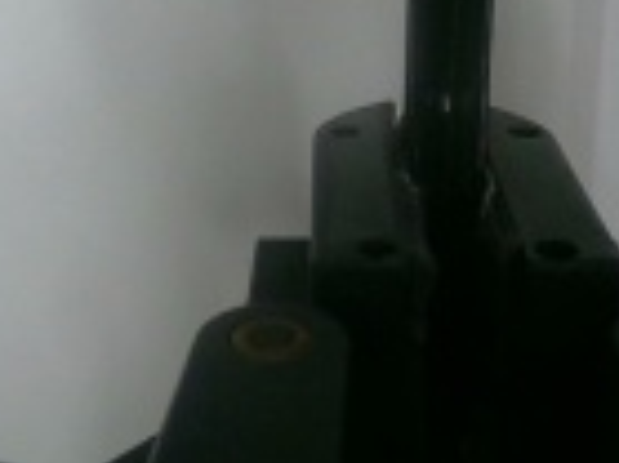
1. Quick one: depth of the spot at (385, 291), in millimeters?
about 79 millimeters
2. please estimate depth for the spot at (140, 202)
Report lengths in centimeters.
about 19.0 centimeters
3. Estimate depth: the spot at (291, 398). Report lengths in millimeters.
about 69 millimeters
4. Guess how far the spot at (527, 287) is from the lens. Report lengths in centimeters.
about 7.8 centimeters
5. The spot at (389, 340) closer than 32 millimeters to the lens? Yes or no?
no
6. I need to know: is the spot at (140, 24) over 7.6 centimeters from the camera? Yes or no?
yes
